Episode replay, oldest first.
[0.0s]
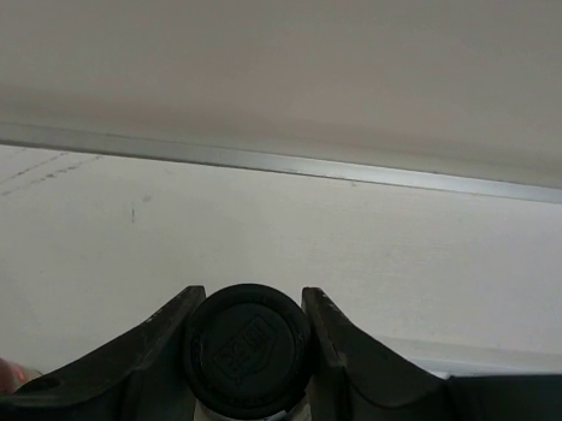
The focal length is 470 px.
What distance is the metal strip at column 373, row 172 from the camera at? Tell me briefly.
Close to 51.5 cm.

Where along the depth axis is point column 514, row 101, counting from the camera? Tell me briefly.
Approximately 43.5 cm.

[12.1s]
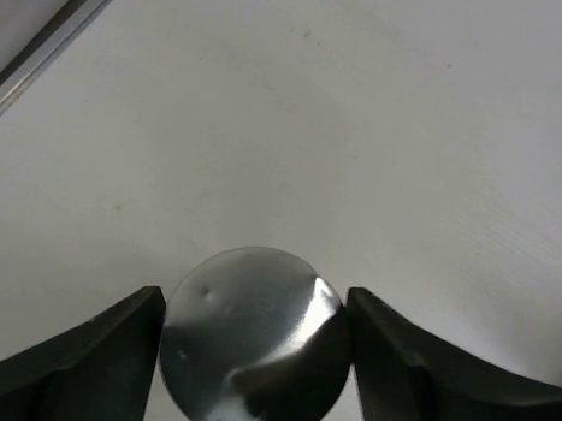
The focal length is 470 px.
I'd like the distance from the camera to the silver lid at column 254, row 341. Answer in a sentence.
I'd estimate 12.9 cm.

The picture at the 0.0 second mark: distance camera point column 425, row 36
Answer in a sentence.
It's 37.7 cm away.

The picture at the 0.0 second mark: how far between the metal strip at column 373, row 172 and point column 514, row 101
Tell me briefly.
About 14.8 cm apart.

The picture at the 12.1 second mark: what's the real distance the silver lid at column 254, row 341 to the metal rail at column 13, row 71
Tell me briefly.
Roughly 30.7 cm.

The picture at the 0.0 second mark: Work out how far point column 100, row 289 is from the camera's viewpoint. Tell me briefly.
Somewhere near 42.3 cm.

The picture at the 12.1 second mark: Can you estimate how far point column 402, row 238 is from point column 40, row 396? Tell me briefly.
roughly 25.9 cm

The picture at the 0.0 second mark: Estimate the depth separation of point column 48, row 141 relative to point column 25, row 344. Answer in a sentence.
Point column 48, row 141 is 9.8 cm farther back.

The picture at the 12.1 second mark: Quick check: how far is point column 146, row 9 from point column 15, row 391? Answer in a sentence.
That's roughly 32.5 cm.

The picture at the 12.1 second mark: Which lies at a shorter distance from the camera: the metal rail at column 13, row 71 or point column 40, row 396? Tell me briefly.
Point column 40, row 396, I think.

